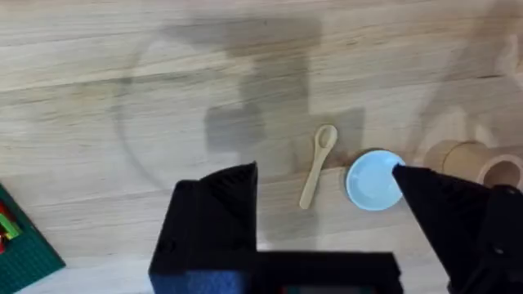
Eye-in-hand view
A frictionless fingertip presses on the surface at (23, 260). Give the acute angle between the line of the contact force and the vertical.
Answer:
About 2 deg
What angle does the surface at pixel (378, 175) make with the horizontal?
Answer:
About 3 deg
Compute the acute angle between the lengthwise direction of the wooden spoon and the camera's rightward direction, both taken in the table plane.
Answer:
About 71 deg
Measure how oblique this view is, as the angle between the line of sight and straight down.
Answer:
About 13 deg
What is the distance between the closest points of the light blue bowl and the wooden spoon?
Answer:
About 3.1 cm
